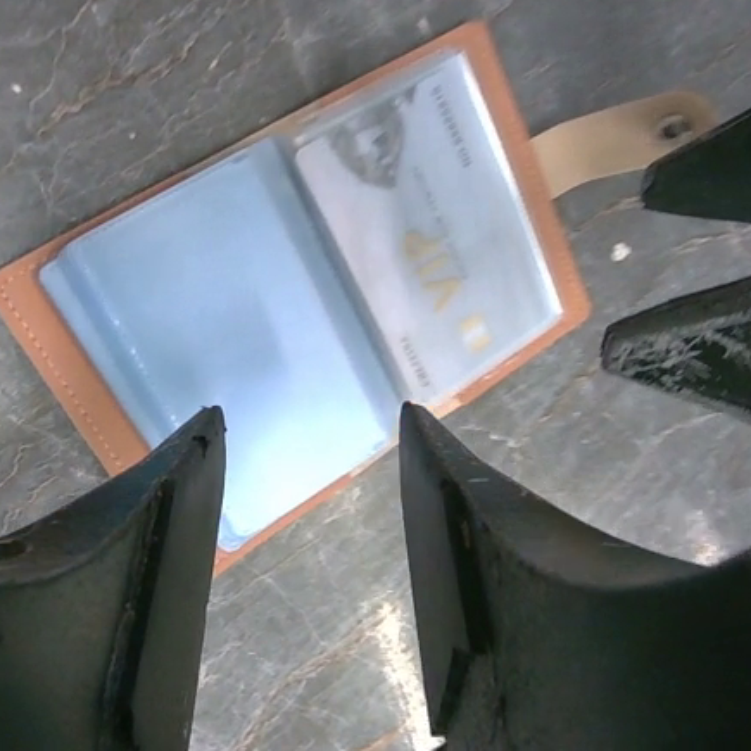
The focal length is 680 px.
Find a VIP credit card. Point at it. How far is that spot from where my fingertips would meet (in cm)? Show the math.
Where the fingertips would meet: pixel (310, 428), depth: about 14.9 cm
VIP credit card: pixel (406, 173), depth: about 19.5 cm
Ahead = object depth - fingertip depth = 19.5 - 14.9 = 4.6 cm
Right of the fingertips: about 2.7 cm
Down from the fingertips: about -6.7 cm
Total distance = sqrt(ahead^2 + right^2 + down^2) = sqrt(4.6^2 + 2.7^2 + (-6.7)^2) = 8.6 cm
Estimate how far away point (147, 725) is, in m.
0.08
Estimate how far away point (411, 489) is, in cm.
13.2
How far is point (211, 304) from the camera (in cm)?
18.0
